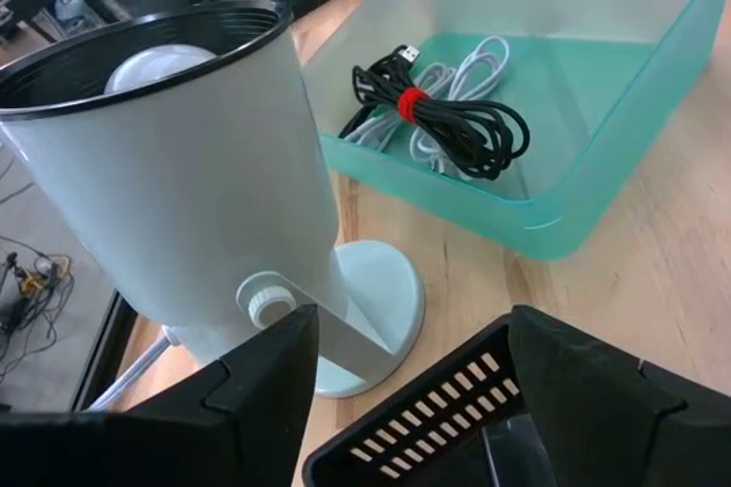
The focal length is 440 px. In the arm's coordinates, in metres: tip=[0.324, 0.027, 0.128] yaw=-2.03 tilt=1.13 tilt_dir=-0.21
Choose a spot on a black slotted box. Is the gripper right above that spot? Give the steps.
Black slotted box: at (433, 399)
Going straight down, the gripper lands at: (513, 435)
Error right in the image: about -0.025 m
Error up in the image: about 0.013 m
Image right, in the arm's axes = (cos(yaw), sin(yaw)) = (cos(-2.03), sin(-2.03)) = (-0.443, -0.896)
Image up, in the arm's axes = (-sin(yaw), cos(yaw)) = (0.896, -0.443)
Move = error right * image right + error up * image up = -0.025 * (-0.443, -0.896) + 0.013 * (0.896, -0.443) = (0.023, 0.017) m
Goal = tip + move = (0.324, 0.027) + (0.023, 0.017) = (0.347, 0.044) m
Distance to move = sqrt(0.023^2 + 0.017^2) = 0.029 m
Lined up (within 0.02 m)? 0.029 >= 0.02, so no
